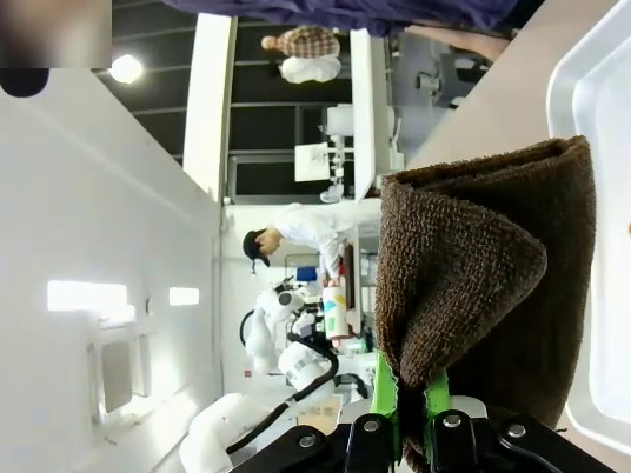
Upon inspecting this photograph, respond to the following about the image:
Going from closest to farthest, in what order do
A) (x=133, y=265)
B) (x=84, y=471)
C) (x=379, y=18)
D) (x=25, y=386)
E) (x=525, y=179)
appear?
1. (x=525, y=179)
2. (x=379, y=18)
3. (x=25, y=386)
4. (x=84, y=471)
5. (x=133, y=265)

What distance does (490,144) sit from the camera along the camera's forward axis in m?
0.590

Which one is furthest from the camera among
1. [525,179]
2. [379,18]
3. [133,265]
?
[133,265]

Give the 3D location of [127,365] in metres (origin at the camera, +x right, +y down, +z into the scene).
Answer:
(-1.390, 0.939, 2.867)

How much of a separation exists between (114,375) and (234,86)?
14.412ft

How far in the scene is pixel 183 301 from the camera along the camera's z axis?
427.2cm

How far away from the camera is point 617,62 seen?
0.289 meters

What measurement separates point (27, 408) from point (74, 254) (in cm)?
97.6

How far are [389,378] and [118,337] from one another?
121.70 inches

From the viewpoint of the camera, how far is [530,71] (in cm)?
45.2

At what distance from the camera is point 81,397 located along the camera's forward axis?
217.4 cm

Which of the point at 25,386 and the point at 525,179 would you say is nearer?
the point at 525,179

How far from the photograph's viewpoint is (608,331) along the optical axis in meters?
0.318

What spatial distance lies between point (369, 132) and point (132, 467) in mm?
2774

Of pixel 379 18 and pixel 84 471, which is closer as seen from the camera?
pixel 379 18

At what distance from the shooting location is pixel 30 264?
71.73 inches

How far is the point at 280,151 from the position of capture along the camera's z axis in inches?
228.62

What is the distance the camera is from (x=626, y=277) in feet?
0.971

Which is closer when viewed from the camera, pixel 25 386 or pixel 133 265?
pixel 25 386

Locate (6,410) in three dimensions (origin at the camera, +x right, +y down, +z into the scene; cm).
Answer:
(-140.7, 76.8, 147.2)

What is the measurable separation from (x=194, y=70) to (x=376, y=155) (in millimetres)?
4535

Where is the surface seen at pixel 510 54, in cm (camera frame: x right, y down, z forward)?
(25.8, -24.5, 49.9)

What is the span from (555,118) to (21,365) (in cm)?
221.5
